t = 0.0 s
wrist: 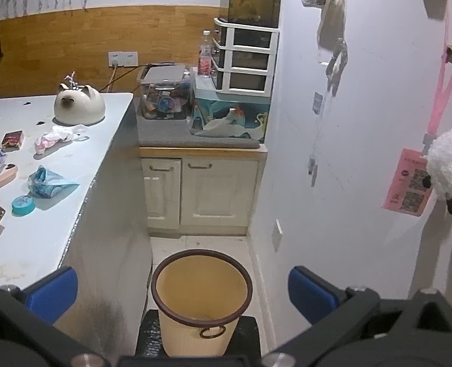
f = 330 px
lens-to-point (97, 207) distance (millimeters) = 684
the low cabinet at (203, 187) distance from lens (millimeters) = 1505
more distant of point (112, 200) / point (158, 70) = point (158, 70)
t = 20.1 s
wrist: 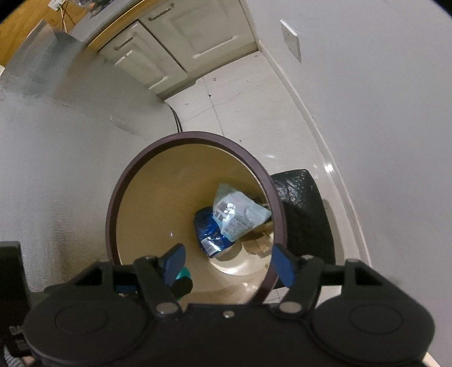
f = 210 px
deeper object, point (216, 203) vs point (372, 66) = point (216, 203)
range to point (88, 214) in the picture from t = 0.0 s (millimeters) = 620
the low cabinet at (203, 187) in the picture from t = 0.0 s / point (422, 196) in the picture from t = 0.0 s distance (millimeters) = 1153
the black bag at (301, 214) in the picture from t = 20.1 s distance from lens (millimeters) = 441
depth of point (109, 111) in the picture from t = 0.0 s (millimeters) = 1028
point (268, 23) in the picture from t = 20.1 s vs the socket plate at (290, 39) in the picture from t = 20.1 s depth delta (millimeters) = 77
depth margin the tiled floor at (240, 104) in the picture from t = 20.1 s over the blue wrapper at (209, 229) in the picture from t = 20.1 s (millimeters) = 363
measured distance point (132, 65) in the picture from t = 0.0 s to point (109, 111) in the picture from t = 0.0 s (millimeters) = 816
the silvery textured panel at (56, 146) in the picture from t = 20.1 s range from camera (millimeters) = 315
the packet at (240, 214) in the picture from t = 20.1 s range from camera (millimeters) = 383
